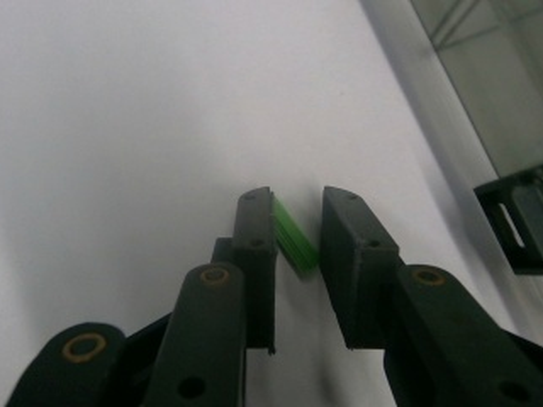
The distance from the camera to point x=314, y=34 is 12 centimeters.
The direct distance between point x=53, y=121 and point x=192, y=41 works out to 5 centimeters.
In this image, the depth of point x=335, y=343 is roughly 11 centimeters.
